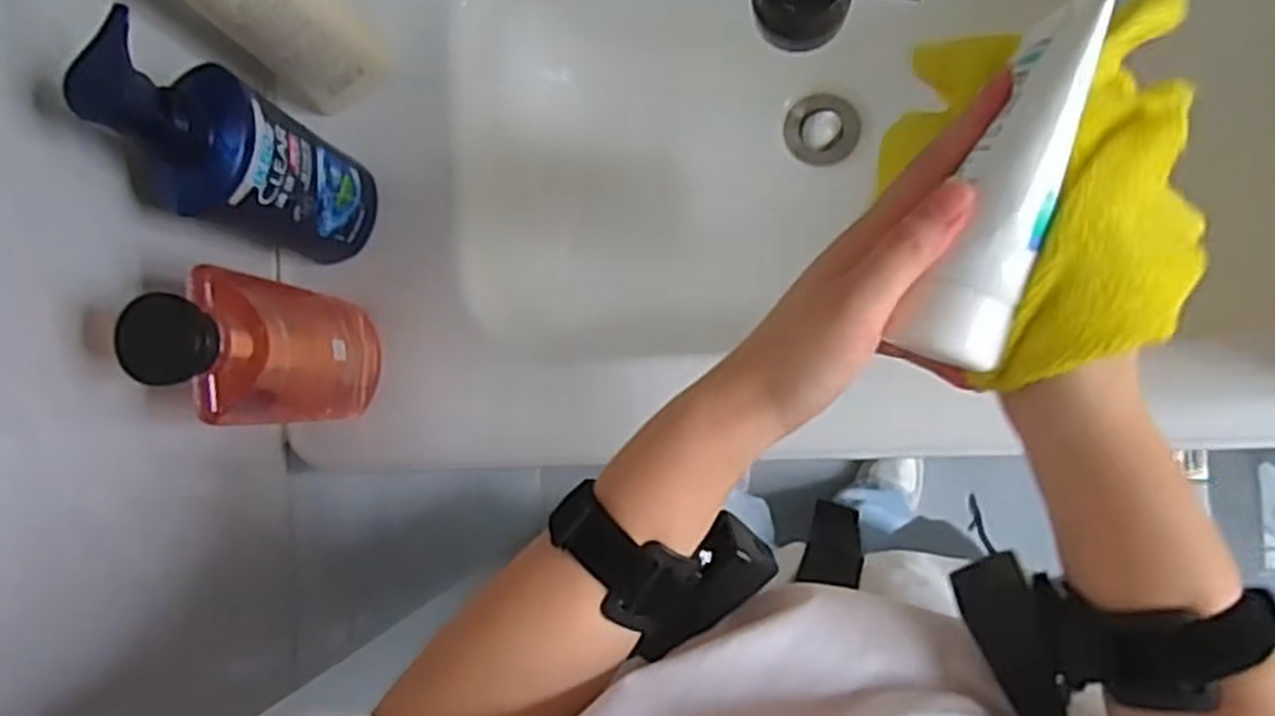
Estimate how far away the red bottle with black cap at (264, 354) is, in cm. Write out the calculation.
Edges: (115, 321), (378, 387)
Actual size: about 16.1 cm
Apparent size = sqrt((378 - 115)^2 + (387 - 321)^2) = 271 px
Focal length: about 850 px
Depth = focal length * actual size / apparent size = 850 * 16.1 / 271 = 50.5 cm
